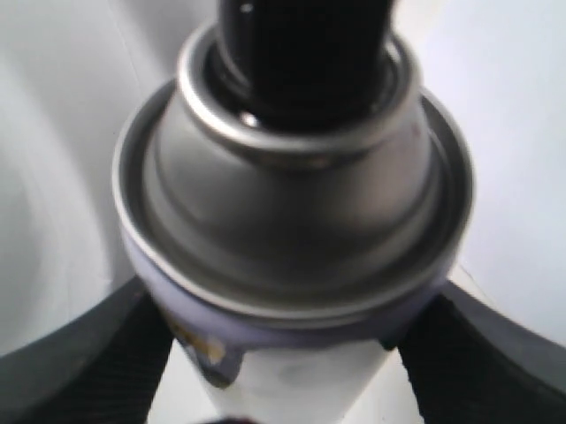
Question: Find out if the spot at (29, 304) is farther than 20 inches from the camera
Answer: Yes

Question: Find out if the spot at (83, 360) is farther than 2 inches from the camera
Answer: Yes

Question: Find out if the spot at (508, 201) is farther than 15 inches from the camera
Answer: No

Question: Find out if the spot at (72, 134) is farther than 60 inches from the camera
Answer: No

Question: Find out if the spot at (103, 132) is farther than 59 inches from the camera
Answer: No

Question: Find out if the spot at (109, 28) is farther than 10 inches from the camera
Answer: Yes

